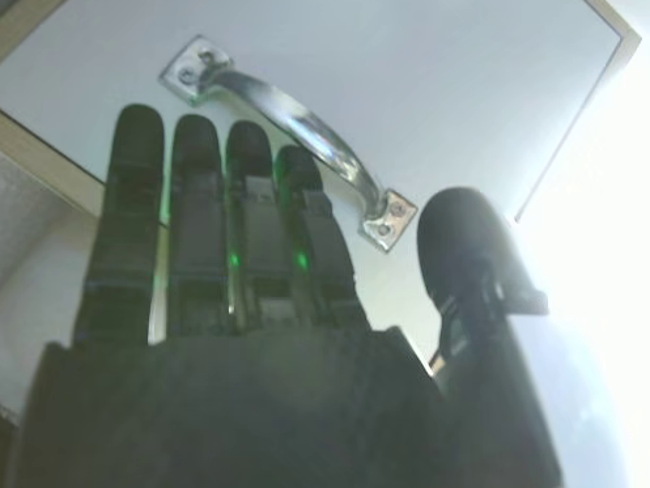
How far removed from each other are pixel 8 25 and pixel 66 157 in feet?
0.212

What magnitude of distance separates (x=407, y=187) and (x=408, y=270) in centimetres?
4.5

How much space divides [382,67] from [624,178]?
1.247 feet

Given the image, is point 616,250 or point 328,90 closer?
point 328,90

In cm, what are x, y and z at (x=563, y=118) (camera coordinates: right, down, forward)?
(14.8, -7.9, 25.3)

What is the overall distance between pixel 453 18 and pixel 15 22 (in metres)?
0.223

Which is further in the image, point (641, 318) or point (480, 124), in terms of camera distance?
point (641, 318)

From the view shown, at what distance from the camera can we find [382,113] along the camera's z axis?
0.761ft

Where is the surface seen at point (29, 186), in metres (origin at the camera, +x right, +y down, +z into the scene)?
(-0.205, -0.040, 0.299)

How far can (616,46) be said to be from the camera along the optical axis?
0.265m

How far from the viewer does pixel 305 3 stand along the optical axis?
9.02 inches

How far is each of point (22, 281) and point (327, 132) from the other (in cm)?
31.0

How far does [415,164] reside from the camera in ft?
0.763

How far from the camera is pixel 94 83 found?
200mm

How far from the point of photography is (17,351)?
1.155 ft

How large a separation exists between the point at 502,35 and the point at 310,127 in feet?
0.478

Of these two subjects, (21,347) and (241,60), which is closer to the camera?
(241,60)

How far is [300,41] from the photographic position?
0.226 meters

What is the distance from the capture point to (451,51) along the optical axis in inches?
9.67

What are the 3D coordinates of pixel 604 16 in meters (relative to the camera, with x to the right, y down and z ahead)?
(0.186, -0.153, 0.267)

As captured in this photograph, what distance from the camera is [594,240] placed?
1.439 feet
